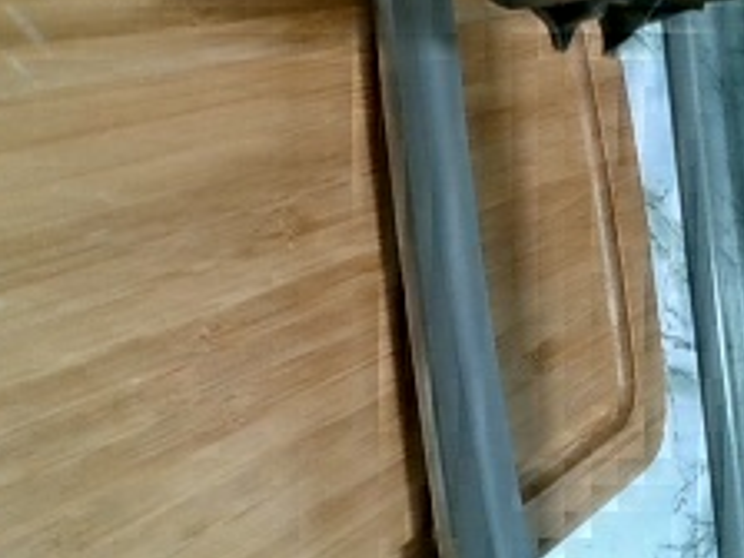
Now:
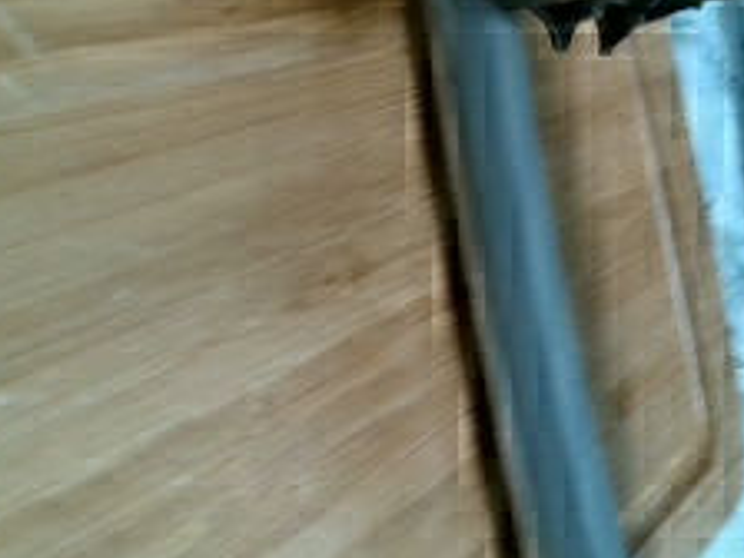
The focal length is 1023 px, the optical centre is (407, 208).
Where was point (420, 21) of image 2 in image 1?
[371, 25]
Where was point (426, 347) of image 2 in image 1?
[359, 297]
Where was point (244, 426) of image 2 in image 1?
[192, 345]
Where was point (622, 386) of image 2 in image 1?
[543, 348]
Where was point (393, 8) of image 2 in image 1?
[347, 14]
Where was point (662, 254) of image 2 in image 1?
[595, 237]
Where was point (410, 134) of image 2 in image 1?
[356, 120]
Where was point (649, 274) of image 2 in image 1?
[580, 253]
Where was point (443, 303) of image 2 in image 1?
[377, 262]
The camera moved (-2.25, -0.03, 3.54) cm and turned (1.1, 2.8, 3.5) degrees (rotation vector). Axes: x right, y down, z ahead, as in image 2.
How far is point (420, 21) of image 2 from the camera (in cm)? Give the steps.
Same point in image 1: (371, 25)
Lens distortion: small
With the camera's turn undone = (371, 25) rotated by (-1.1, -2.8, -3.5) degrees = (311, 49)
Shift in x = 311 - 420 = -109 px
Pixels from centre = 311 - 407 = -96 px
Depth = (focal length * move right - pixels from centre * move ahead) / shift = (1023 * (-2.25) - (-96) * 3.54) / (-109) = (-2301.75 - (-339.84)) / (-109) = -1961.91 / (-109) = 18.0 cm
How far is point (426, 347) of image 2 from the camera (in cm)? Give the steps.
Same point in image 1: (359, 297)
Lens distortion: small
With the camera's turn undone = (359, 297) rotated by (-1.1, -2.8, -3.5) degrees = (315, 321)
Shift in x = 315 - 426 = -111 px
Pixels from centre = 315 - 407 = -92 px
Depth = (focal length * move right - pixels from centre * move ahead) / shift = (1023 * (-2.25) - (-92) * 3.54) / (-111) = (-2301.75 - (-325.68)) / (-111) = -1976.07 / (-111) = 17.8 cm
